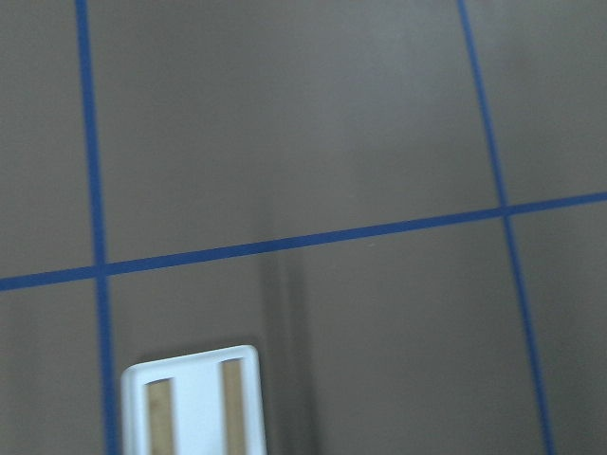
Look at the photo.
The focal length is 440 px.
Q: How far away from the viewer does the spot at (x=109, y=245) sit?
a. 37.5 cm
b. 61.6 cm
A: a.
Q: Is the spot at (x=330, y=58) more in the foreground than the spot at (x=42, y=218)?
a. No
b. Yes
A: a.
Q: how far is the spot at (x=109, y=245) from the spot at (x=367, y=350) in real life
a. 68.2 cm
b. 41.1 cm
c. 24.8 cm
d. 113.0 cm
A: c.
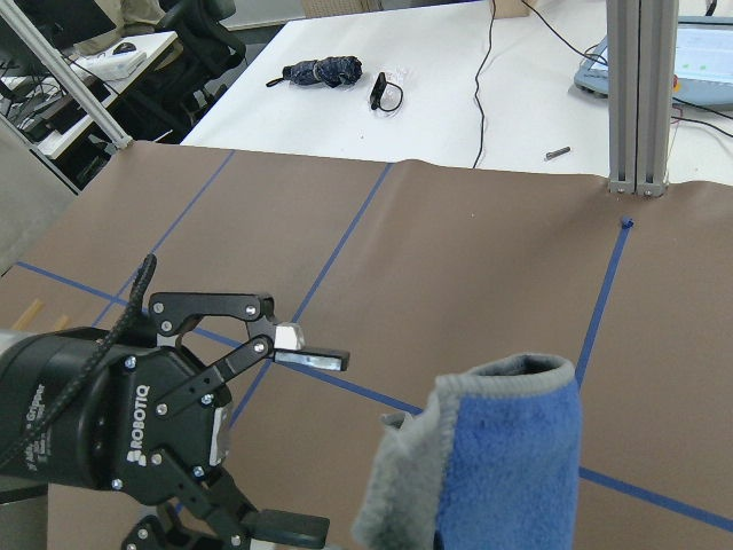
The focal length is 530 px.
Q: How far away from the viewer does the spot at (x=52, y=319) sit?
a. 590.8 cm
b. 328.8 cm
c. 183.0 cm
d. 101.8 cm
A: d.
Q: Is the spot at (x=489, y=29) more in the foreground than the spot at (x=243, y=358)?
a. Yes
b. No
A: b.
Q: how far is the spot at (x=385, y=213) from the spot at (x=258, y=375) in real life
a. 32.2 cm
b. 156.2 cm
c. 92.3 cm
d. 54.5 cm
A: a.
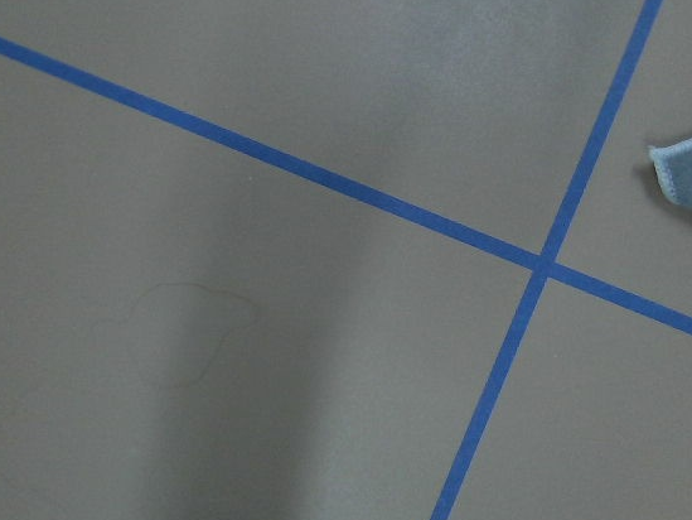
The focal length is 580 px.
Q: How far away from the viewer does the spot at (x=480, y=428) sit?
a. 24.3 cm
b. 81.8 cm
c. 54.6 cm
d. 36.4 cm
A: d.
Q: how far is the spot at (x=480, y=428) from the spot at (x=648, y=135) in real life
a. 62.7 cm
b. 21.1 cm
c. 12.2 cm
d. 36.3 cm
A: b.
